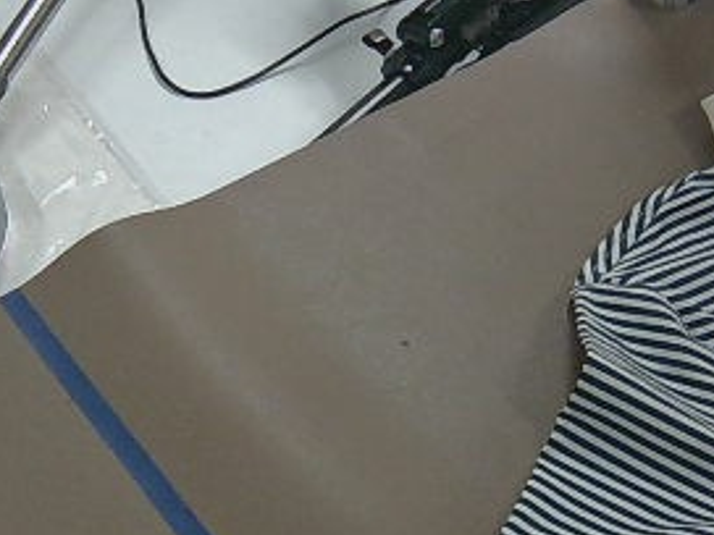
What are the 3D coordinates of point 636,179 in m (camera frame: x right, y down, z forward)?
(0.129, -0.040, 0.580)

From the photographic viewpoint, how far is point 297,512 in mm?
449

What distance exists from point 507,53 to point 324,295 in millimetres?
185

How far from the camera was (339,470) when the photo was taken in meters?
0.46

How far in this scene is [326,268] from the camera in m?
0.53

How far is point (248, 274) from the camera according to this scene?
52.3cm

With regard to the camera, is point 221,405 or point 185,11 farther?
point 185,11

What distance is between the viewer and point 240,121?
0.75m

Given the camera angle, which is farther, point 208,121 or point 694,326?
point 208,121

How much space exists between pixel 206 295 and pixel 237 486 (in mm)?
94

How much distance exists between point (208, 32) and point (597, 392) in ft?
1.39

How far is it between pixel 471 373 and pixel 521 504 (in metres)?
0.06

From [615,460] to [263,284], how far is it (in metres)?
0.16

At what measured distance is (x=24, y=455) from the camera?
45.6 cm

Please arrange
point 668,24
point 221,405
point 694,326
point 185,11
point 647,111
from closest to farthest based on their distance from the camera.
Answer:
point 221,405
point 694,326
point 647,111
point 668,24
point 185,11

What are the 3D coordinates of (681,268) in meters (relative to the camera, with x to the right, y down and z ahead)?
(0.138, 0.001, 0.535)

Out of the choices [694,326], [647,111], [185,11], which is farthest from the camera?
[185,11]

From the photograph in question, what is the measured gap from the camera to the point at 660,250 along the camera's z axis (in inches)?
21.34

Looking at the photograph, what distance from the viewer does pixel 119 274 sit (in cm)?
51.5

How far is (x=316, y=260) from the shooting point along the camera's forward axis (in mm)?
532

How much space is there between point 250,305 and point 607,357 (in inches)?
5.77

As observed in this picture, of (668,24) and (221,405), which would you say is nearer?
(221,405)

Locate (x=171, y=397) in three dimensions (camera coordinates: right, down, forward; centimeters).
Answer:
(-7.3, 5.1, 47.8)
